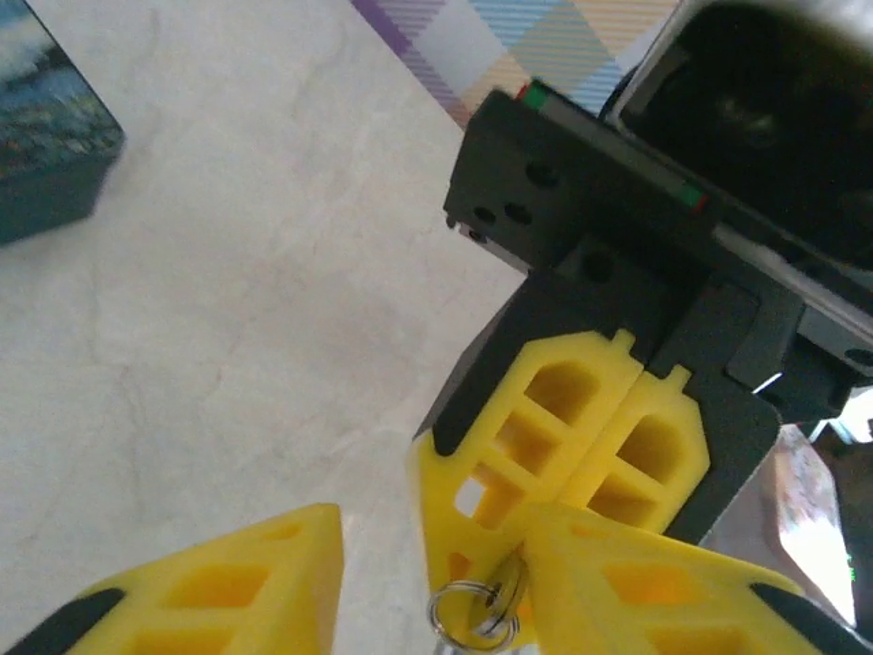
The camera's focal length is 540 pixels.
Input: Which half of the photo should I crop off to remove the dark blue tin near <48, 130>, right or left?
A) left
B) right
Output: A
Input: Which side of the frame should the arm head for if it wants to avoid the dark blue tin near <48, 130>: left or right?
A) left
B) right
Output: B
